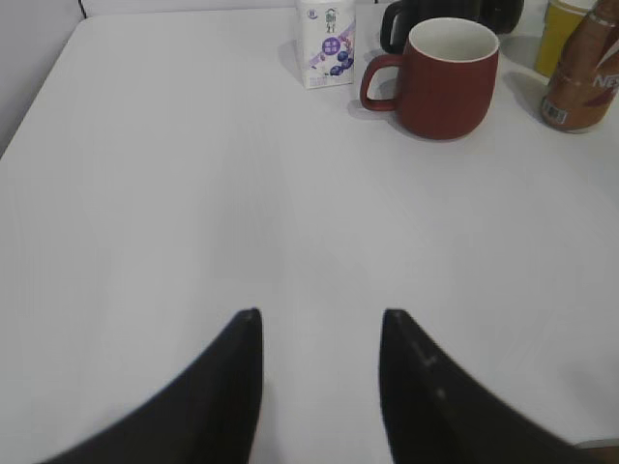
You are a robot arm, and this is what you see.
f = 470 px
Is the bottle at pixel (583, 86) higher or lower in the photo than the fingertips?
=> higher
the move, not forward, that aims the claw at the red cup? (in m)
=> 0.108 to the right and 0.052 up
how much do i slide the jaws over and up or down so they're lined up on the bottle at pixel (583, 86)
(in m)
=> 0.235 to the right and 0.030 up
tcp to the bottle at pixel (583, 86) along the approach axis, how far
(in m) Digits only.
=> 0.336
